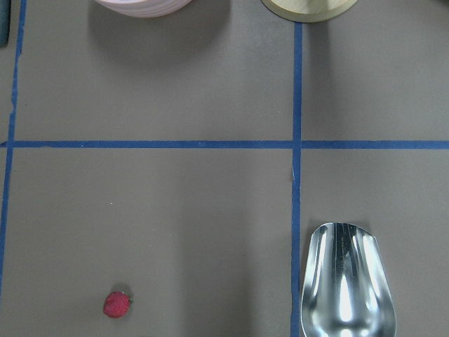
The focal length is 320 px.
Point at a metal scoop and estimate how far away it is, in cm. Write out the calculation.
Location: (344, 281)
Edges: (304, 279), (386, 279)
Size in the image = 386 - 304 = 82 px
Actual size ~ 8.9 cm
Depth = focal length * actual size / size in the image = 320 * 8.9 / 82 = 34.7 cm
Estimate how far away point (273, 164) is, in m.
0.404
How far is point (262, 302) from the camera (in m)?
0.392
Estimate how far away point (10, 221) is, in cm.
45.2
